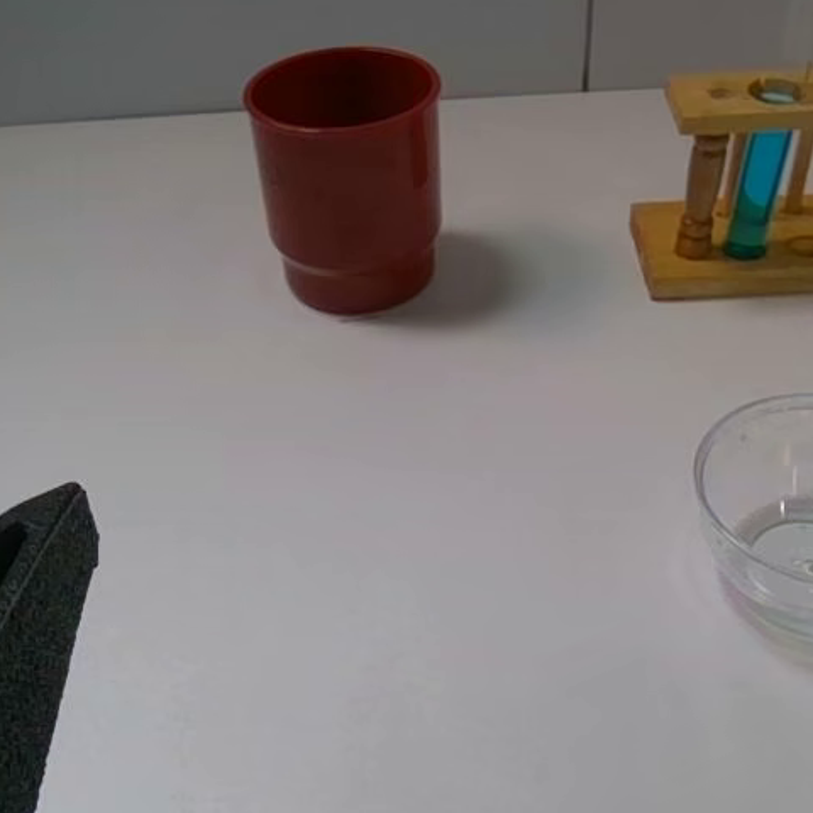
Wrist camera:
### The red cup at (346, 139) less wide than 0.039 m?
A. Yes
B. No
B. No

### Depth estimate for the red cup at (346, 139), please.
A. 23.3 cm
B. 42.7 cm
B. 42.7 cm

